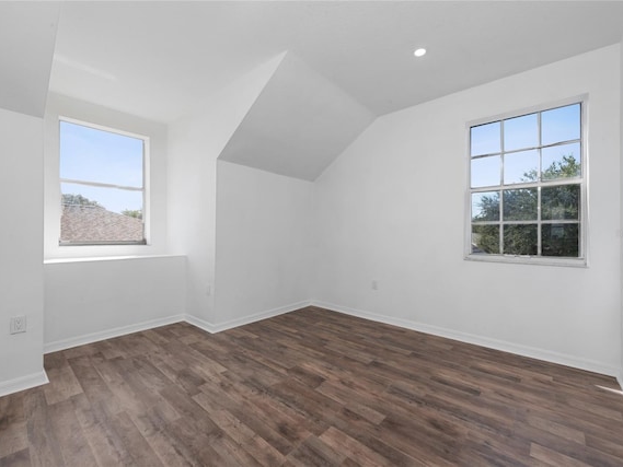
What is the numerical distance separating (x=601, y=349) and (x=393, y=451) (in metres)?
2.18

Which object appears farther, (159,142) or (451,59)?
(159,142)

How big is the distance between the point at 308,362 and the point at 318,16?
277 centimetres

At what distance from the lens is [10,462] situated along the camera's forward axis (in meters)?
1.35

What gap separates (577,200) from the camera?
2.59 m

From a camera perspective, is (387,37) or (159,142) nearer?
(387,37)

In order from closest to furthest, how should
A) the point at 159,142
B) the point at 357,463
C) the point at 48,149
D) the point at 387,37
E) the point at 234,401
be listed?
the point at 357,463 < the point at 234,401 < the point at 387,37 < the point at 48,149 < the point at 159,142

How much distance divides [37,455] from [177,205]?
2.89 m

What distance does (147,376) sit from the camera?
2186mm

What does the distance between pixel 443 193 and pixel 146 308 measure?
145 inches

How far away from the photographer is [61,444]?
1.47 m

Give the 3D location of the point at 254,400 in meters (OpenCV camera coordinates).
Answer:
(-0.39, 1.13, 1.91)

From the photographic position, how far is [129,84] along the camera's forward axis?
294 centimetres

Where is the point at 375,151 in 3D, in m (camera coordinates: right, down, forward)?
(0.84, -1.10, 3.83)

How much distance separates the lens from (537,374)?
236cm

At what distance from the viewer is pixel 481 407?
74.8 inches

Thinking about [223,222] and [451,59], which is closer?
[451,59]

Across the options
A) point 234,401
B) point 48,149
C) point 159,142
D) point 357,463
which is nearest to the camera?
point 357,463

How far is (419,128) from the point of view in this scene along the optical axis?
134 inches

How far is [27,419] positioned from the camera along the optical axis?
1.66 m

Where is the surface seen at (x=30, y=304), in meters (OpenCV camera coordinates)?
(-2.07, 0.52, 2.03)

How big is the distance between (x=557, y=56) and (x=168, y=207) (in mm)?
4607

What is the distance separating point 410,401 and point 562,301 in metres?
1.75
